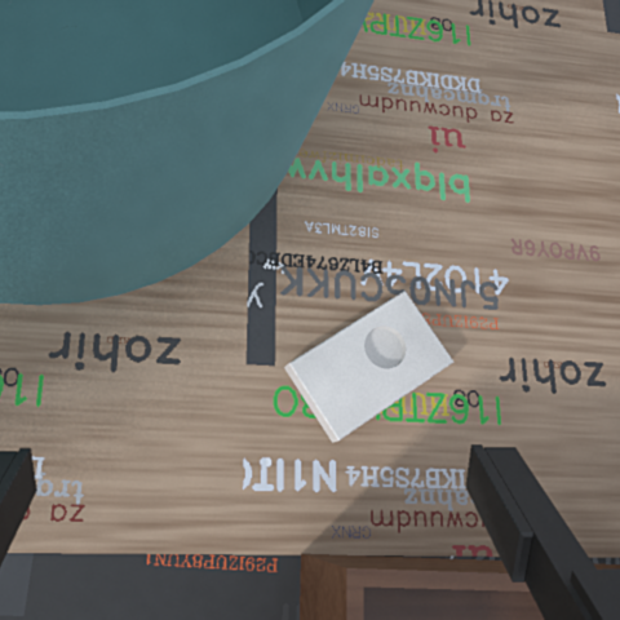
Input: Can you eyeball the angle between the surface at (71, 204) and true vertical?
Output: about 1 degree
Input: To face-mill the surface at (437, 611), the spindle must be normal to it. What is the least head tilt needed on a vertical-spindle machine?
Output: about 0 degrees
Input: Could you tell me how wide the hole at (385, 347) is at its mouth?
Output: about 1.8 cm
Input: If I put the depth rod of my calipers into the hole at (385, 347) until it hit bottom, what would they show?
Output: about 0.4 cm
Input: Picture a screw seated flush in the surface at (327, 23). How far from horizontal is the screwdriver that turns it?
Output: about 0 degrees
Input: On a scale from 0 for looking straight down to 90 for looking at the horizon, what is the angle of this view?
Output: about 21 degrees
